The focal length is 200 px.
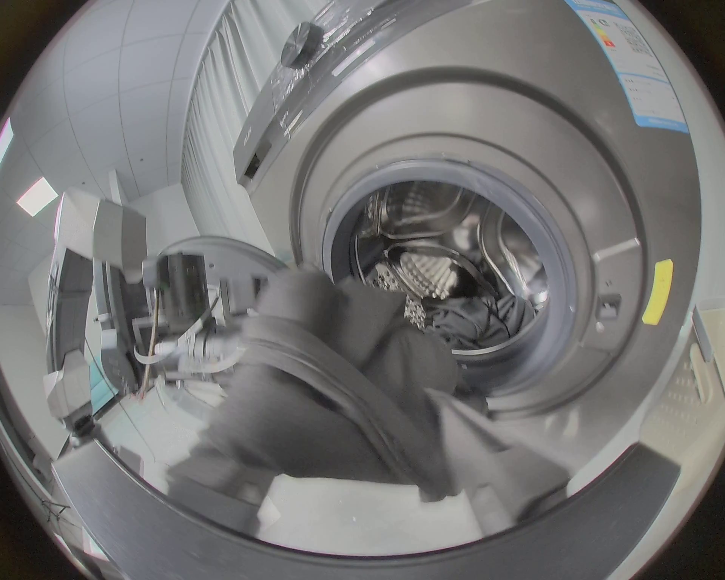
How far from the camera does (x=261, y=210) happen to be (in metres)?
0.345

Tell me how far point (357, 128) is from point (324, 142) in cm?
4.9

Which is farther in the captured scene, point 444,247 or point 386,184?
point 444,247

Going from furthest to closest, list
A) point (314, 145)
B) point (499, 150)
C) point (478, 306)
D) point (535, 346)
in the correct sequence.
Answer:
point (478, 306)
point (314, 145)
point (535, 346)
point (499, 150)

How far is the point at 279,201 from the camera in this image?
11.50 inches

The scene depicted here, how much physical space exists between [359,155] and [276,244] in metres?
0.265

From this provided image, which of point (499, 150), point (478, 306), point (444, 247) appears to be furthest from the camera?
point (444, 247)

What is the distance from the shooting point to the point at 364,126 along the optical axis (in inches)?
6.05

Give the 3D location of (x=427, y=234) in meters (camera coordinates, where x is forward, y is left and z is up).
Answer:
(0.469, -0.162, 0.139)

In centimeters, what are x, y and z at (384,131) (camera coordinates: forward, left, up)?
(14.7, -2.0, 14.4)

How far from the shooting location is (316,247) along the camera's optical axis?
306mm

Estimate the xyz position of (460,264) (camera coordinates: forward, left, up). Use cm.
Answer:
(44.5, -23.8, 6.2)

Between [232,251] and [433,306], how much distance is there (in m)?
0.423

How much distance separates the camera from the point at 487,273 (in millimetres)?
409

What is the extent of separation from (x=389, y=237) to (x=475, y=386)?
43.7cm

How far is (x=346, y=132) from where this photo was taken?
0.547ft

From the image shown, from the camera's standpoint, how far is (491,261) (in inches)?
15.25

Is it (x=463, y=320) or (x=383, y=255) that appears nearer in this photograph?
(x=463, y=320)

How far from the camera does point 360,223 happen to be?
29.4 cm

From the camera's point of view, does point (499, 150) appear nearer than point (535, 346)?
Yes

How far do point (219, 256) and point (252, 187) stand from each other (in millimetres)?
151

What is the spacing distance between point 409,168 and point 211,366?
0.242 meters

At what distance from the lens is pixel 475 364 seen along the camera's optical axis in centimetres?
27.0
